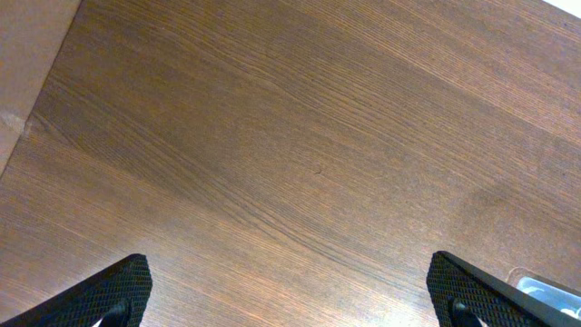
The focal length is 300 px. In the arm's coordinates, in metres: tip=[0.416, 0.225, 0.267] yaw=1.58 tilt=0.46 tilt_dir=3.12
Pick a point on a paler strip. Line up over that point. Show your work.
Paler strip: at (26, 54)
Going straight down, the gripper lands at: (286, 192)
Error right in the picture: about -0.305 m
Error up in the picture: about 0.159 m
Picture right, in the arm's axes = (cos(yaw), sin(yaw)) = (cos(1.58), sin(1.58)) = (-0.009, 1.000)
Picture up, in the arm's axes = (-sin(yaw), cos(yaw)) = (-1.000, -0.009)
Move = error right * picture right + error up * picture up = -0.305 * (-0.009, 1.000) + 0.159 * (-1.000, -0.009) = (-0.156, -0.306) m
New position = tip + move = (0.416, 0.225) + (-0.156, -0.306) = (0.260, -0.081) m
Distance to move = sqrt((-0.156)^2 + (-0.306)^2) = 0.343 m
Lined up before moving (within 0.02 m)? 0.343 >= 0.02, so no
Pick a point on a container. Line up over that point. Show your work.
Container: at (545, 286)
Going straight down, the gripper lands at: (286, 192)
Error right in the picture: about 0.336 m
Error up in the picture: about -0.117 m
Picture right, in the arm's axes = (cos(yaw), sin(yaw)) = (cos(1.58), sin(1.58)) = (-0.009, 1.000)
Picture up, in the arm's axes = (-sin(yaw), cos(yaw)) = (-1.000, -0.009)
Move = error right * picture right + error up * picture up = 0.336 * (-0.009, 1.000) + (-0.117) * (-1.000, -0.009) = (0.114, 0.337) m
New position = tip + move = (0.416, 0.225) + (0.114, 0.337) = (0.530, 0.562) m
Distance to move = sqrt(0.114^2 + 0.337^2) = 0.356 m
Lined up before moving (within 0.02 m)? 0.356 >= 0.02, so no
